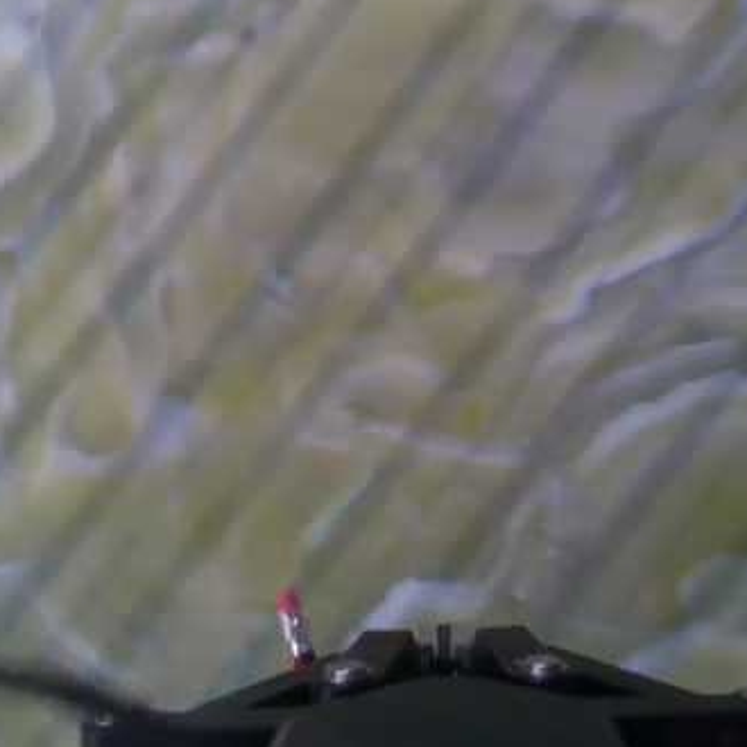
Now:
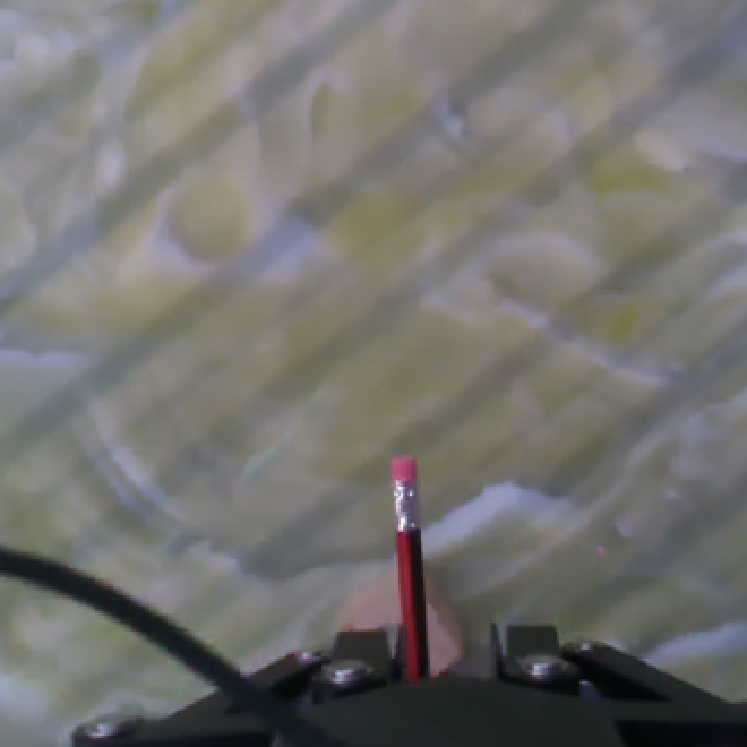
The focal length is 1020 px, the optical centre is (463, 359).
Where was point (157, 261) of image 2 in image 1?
[62, 466]
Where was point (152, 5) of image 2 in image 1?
[10, 253]
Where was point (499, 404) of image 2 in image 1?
[381, 512]
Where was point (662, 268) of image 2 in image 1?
[490, 360]
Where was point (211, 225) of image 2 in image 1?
[100, 423]
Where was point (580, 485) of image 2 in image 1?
[471, 565]
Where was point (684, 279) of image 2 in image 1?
[512, 364]
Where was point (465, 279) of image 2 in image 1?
[325, 413]
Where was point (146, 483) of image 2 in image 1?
[95, 660]
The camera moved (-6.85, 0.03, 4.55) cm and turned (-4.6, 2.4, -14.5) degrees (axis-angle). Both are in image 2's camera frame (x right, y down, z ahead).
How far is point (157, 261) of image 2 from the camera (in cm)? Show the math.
Same point in image 1: (62, 466)
Lens distortion: small
With the camera's turn undone = (62, 466) rotated by (4.6, -2.4, 14.5) degrees = (9, 275)
Parallax in x = 9 − 157 = -148 px
Pixels from centre = 9 − 463 = -454 px
Depth = (focal length × move right − pixels from centre × move ahead) ÷ parallax = (1020 × (-6.85) − (-454) × 4.55) ÷ (-148) = (-6987 − (-2065.7)) ÷ (-148) = -4921.3 ÷ (-148) = 33.3 cm
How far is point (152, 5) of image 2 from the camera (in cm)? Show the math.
Same point in image 1: (10, 253)
Lens distortion: small
With the camera's turn undone = (10, 253) rotated by (4.6, -2.4, 14.5) degrees = (4, 47)
Parallax in x = 4 − 152 = -148 px
Pixels from centre = 4 − 463 = -459 px
Depth = (focal length × move right − pixels from centre × move ahead) ÷ parallax = (1020 × (-6.85) − (-459) × 4.55) ÷ (-148) = (-6987 − (-2088.45)) ÷ (-148) = -4898.55 ÷ (-148) = 33.1 cm
